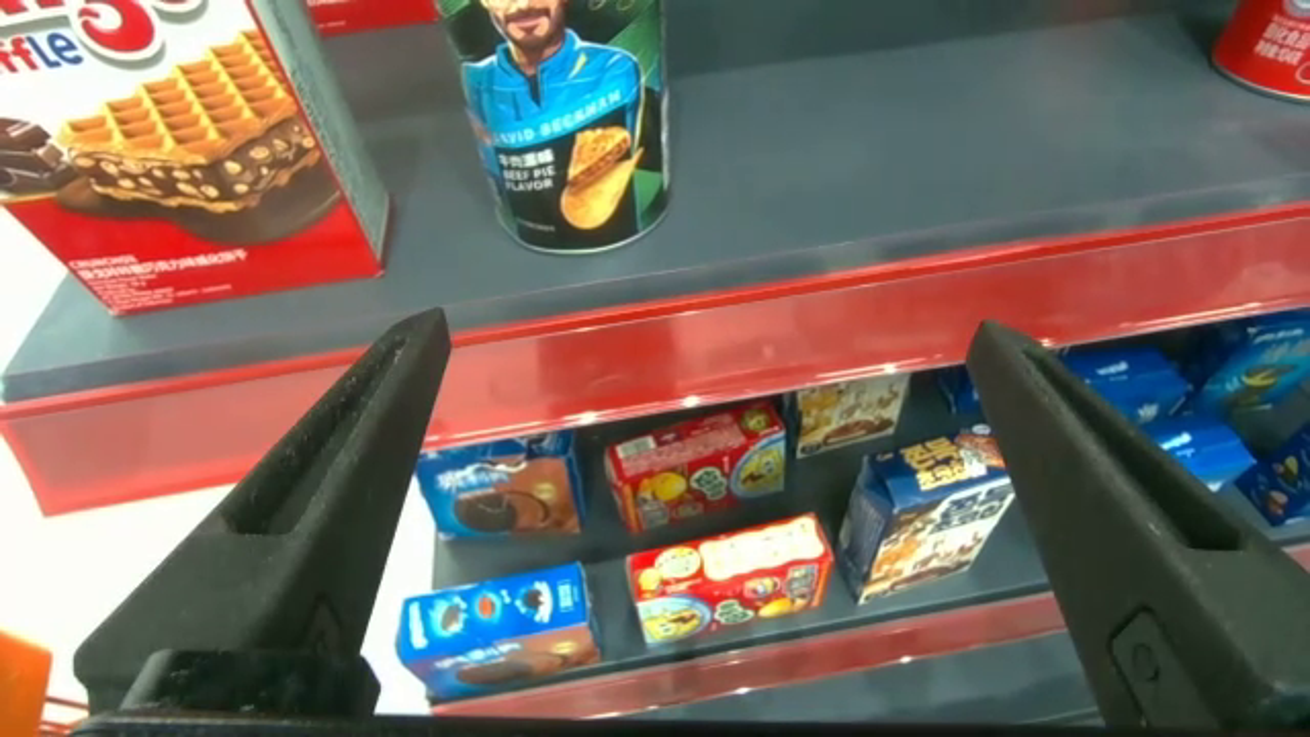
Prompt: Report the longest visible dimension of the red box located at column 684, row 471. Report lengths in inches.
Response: 5.6 inches

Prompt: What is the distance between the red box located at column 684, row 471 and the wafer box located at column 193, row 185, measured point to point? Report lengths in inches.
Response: 15.7 inches

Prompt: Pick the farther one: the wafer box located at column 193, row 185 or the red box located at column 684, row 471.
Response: the red box

